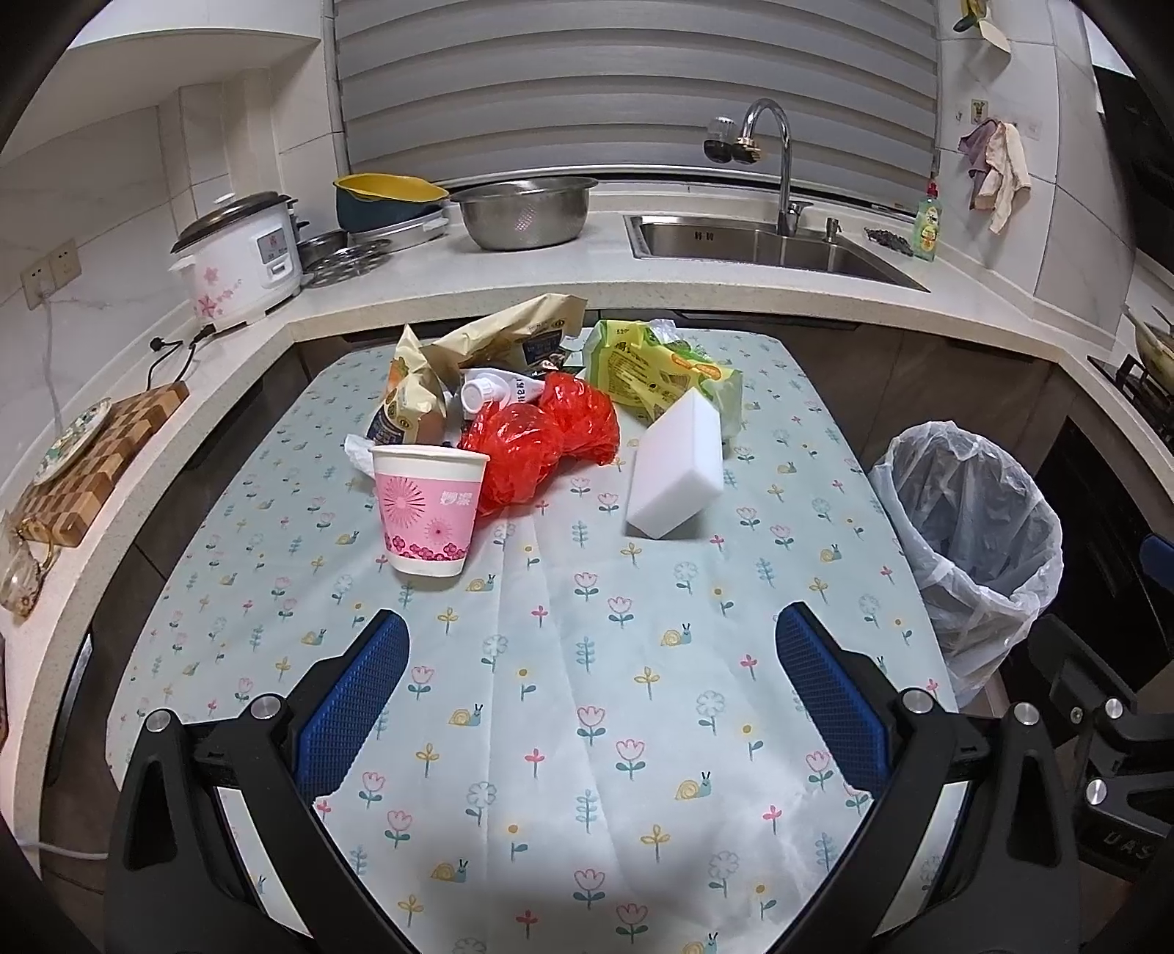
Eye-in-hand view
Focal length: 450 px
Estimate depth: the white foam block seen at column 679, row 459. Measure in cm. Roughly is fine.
30 cm

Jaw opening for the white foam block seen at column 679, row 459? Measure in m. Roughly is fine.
0.10 m

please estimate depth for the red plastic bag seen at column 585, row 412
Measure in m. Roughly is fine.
0.35 m

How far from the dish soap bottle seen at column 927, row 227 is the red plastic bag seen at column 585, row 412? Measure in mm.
1146 mm

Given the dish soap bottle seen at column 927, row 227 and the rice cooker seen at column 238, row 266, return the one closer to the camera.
The rice cooker

